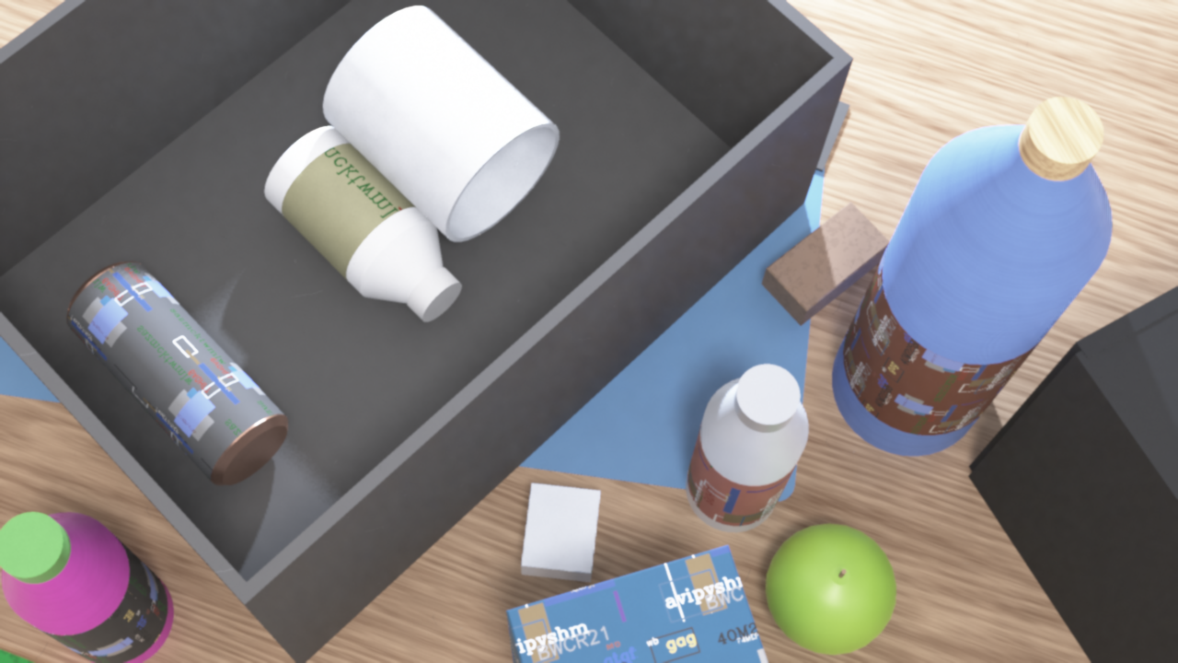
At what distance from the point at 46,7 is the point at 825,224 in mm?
504

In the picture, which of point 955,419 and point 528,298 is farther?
point 528,298

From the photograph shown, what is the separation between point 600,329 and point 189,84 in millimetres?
304

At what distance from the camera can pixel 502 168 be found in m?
0.949

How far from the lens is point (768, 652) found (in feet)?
2.897

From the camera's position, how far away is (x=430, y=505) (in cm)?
83.1

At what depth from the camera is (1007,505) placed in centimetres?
88.8

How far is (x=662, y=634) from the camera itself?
713 mm

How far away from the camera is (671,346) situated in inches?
37.18

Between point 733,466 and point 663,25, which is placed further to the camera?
point 663,25

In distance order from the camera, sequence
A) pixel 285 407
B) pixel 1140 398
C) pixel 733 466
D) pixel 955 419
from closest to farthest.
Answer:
pixel 1140 398 < pixel 733 466 < pixel 955 419 < pixel 285 407

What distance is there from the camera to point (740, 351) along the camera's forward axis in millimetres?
944

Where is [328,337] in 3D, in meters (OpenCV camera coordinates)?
(-0.151, 0.003, 0.939)

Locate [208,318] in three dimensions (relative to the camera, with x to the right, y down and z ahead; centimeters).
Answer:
(-22.1, -0.8, 94.1)

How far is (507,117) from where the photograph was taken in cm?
87.4

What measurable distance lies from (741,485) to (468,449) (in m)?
0.138

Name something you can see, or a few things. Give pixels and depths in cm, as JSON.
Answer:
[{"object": "box", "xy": [825, 263], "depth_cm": 93.8}]

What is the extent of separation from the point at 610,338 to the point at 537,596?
0.150 meters
